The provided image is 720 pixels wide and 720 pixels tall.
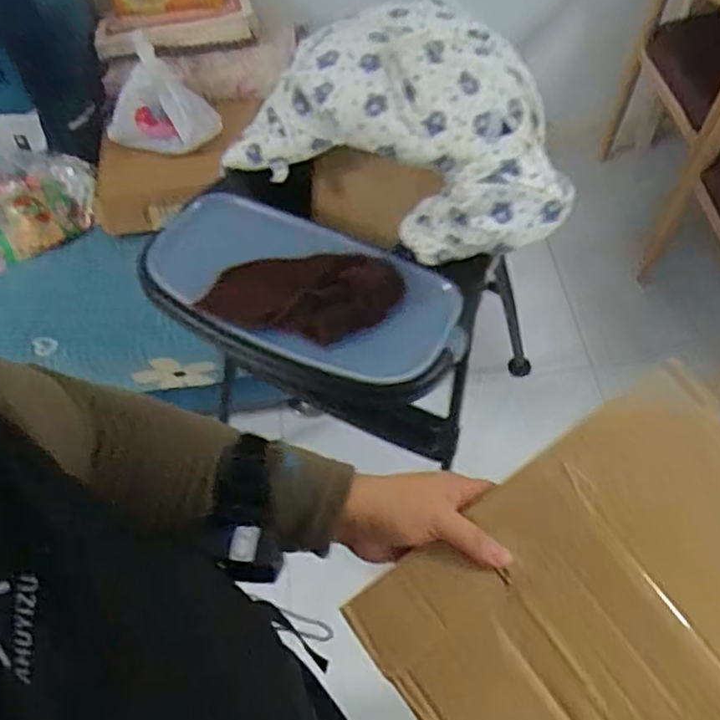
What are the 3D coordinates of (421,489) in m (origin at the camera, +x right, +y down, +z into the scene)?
(0.044, 0.092, 0.462)

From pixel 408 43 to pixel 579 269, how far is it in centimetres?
116.5

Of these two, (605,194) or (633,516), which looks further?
(605,194)

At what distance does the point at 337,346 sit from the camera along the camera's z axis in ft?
2.65

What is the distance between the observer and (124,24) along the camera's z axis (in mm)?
1290

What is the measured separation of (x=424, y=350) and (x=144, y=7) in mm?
1019

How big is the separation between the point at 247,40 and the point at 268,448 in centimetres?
116.4

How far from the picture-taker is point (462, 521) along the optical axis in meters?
0.45

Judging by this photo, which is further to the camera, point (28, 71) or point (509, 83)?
point (28, 71)

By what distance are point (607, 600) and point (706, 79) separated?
1.70 metres

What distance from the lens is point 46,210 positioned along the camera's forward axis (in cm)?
125.6

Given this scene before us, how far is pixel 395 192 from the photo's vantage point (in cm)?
90.3

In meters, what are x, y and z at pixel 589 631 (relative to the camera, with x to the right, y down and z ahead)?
(0.152, 0.180, 0.431)

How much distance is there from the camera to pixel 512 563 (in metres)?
0.45

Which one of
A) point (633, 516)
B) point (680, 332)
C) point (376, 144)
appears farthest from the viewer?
point (680, 332)

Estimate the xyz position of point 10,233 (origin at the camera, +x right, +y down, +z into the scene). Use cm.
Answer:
(-68.5, -24.8, 127.5)

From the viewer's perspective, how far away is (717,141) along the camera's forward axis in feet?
4.46

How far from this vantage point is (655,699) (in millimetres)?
417

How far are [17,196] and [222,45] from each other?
0.52m

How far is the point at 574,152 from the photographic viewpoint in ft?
6.44

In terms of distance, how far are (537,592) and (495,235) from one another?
0.50 m

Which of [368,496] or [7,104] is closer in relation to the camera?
[368,496]

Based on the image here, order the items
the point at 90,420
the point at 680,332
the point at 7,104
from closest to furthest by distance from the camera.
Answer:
the point at 90,420, the point at 7,104, the point at 680,332
